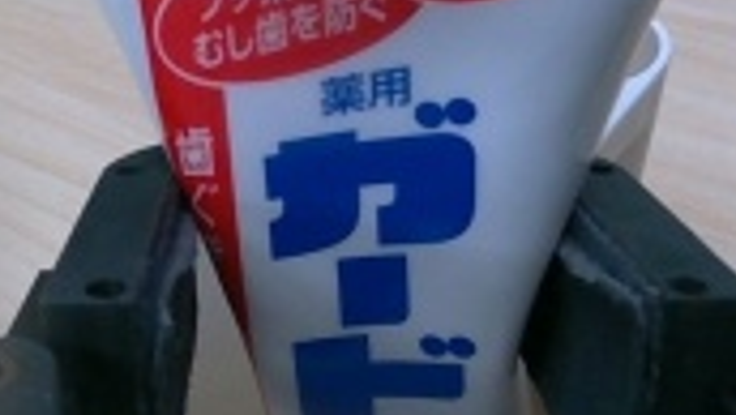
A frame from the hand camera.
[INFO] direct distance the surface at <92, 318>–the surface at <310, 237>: 21 millimetres
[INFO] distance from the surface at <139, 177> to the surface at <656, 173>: 191 millimetres
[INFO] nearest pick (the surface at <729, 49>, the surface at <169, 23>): the surface at <169, 23>
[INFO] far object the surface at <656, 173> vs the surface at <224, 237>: the surface at <656, 173>
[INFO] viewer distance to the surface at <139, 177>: 92 millimetres
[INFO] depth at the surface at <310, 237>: 83 millimetres
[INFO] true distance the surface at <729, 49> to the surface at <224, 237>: 241 millimetres
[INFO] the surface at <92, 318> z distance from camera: 71 millimetres
